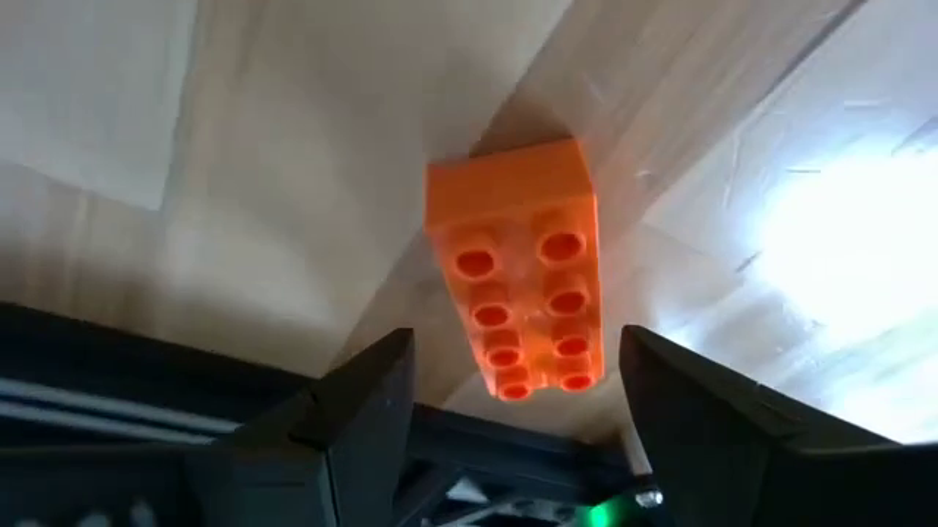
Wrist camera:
The orange-red block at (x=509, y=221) lies roughly 3.3 centimetres from the fingertips.
